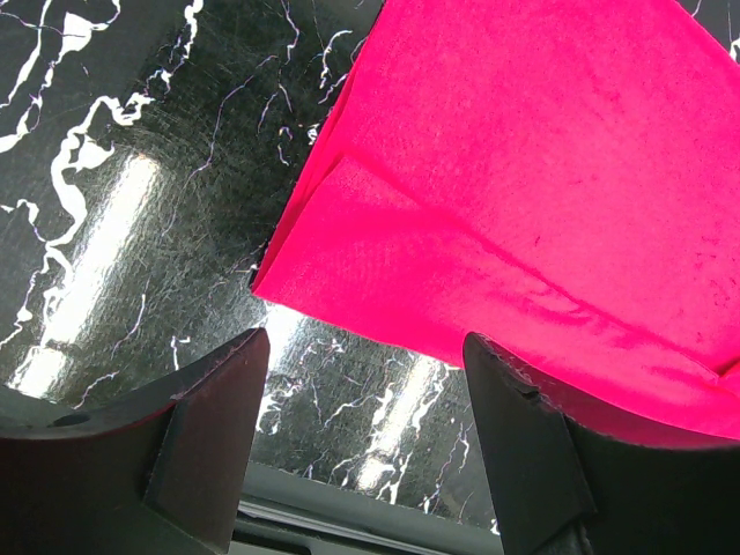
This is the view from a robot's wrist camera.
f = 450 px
### How far must the end effector move forward until its tips are level with the magenta cloth at pixel (520, 176)? Reply in plain English.
Counting only the direction the gripper points, the magenta cloth at pixel (520, 176) is ahead of the jaw tips by 19.8 centimeters.

### Would the gripper have to move left or right to meet the magenta cloth at pixel (520, 176)? Reply in plain English.
To reach the magenta cloth at pixel (520, 176), the hand has to go right.

